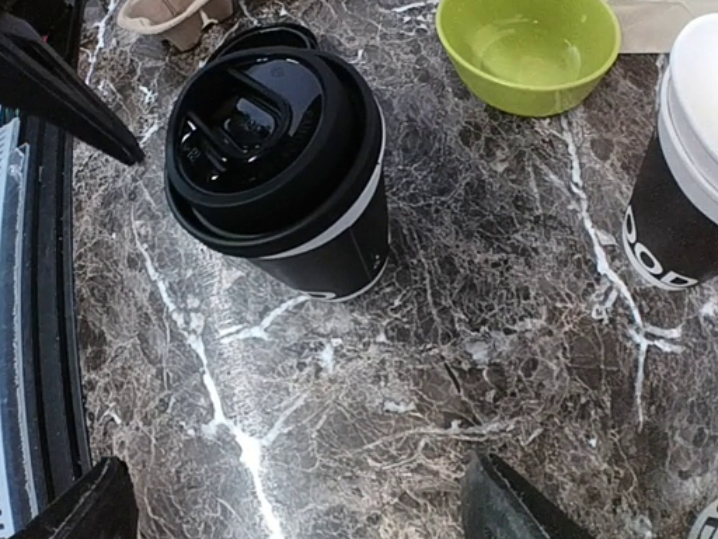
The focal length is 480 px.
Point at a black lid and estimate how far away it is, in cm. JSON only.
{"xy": [262, 135], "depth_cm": 16.7}
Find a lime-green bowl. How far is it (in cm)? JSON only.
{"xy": [527, 37], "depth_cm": 28.0}
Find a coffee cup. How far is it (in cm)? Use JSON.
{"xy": [693, 212], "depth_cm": 13.8}
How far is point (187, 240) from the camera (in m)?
0.313
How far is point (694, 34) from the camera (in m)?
0.125
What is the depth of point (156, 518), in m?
0.243
